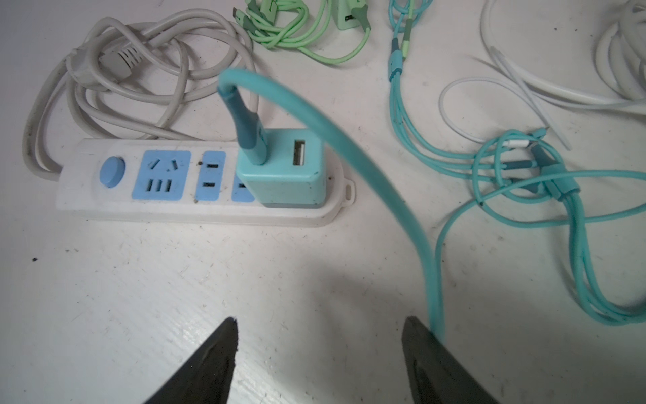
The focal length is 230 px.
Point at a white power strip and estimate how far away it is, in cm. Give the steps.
Location: (84, 197)
Edge pixels: (204, 222), (207, 141)
Size in pixels = √((207 − 204)² + (222 − 141)²) = 81 px
Actual size ≈ 5.2 cm
Depth = focal length × actual size / size in pixels = 230 × 5.2 / 81 = 14.8 cm
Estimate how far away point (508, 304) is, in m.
0.150
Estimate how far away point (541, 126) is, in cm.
19.0
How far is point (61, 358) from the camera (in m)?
0.146
